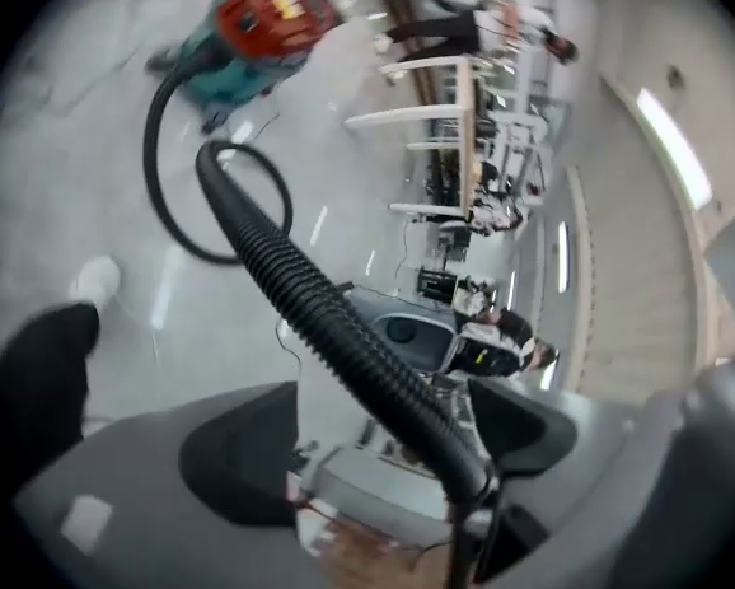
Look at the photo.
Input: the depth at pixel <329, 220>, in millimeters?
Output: 1073
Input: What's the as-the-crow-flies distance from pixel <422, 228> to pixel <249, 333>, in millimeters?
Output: 2988
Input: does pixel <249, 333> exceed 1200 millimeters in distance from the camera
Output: No.
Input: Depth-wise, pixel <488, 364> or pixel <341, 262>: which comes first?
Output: pixel <488, 364>
